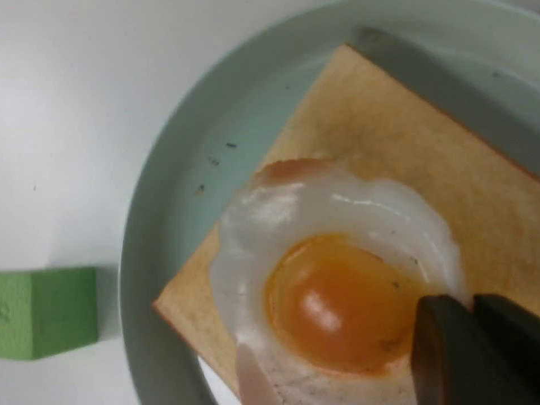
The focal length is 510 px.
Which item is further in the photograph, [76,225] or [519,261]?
[76,225]

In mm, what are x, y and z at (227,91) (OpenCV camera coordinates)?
(-17, -43, 200)

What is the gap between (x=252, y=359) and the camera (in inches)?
5.58

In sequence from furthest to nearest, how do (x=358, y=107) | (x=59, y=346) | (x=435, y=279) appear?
(x=59, y=346) → (x=358, y=107) → (x=435, y=279)

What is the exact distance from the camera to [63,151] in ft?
0.82

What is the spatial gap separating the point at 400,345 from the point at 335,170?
4.6 cm

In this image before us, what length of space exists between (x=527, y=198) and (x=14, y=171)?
0.789 ft

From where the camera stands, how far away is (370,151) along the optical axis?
0.16 meters

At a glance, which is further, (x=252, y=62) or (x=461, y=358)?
(x=252, y=62)

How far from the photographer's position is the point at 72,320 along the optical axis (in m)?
0.23

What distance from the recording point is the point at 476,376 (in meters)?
0.08

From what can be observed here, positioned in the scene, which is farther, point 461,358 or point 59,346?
point 59,346

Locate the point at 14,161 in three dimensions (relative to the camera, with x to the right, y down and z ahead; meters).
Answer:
(-0.134, -0.022, 0.268)

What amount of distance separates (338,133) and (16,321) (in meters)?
0.15

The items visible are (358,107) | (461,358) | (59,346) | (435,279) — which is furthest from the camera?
(59,346)

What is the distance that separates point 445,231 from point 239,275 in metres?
0.06

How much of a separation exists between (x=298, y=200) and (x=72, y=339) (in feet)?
0.48

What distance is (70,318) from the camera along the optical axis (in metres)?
0.23

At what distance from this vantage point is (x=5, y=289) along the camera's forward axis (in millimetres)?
214

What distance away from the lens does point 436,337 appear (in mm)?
93

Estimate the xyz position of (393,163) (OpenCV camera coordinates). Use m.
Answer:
(0.038, -0.012, 0.158)

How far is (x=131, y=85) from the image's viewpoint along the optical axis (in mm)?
233

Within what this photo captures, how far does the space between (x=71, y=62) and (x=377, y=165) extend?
16.9cm
